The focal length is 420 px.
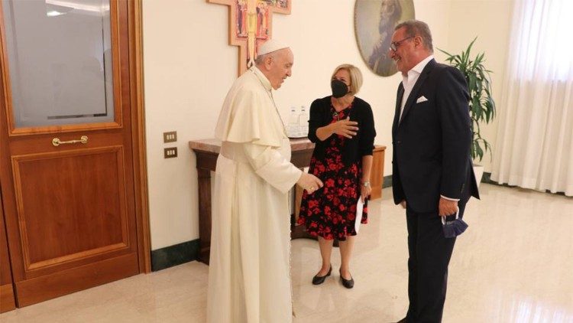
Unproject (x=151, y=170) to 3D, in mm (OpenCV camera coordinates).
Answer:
(-926, 60, 2906)

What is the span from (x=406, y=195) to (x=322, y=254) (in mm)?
1020

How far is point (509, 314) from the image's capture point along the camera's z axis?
8.22 feet

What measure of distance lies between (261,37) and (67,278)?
2.23 m

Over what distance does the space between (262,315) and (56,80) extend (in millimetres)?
1772

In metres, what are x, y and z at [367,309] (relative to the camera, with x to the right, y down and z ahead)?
(0.48, 0.89, 2.54)

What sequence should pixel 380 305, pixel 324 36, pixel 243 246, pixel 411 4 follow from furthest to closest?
pixel 411 4
pixel 324 36
pixel 380 305
pixel 243 246

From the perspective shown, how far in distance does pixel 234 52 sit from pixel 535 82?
4.02 metres

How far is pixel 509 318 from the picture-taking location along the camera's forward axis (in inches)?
97.3

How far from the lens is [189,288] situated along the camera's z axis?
2.79 m

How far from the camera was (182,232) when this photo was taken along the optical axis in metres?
3.16

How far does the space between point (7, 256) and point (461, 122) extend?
2.51 meters

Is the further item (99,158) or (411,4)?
(411,4)

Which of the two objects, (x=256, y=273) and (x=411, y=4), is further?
(x=411, y=4)

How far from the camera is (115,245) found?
2.84 metres

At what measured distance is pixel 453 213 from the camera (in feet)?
6.10

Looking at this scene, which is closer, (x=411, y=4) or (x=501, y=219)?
(x=501, y=219)

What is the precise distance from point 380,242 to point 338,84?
1.69 meters

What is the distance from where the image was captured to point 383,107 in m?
5.18

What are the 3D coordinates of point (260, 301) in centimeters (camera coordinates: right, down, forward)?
(-13, 71, 215)

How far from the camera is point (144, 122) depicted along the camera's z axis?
2.82 m

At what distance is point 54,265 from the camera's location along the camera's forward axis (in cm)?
259

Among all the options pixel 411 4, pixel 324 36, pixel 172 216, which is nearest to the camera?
pixel 172 216
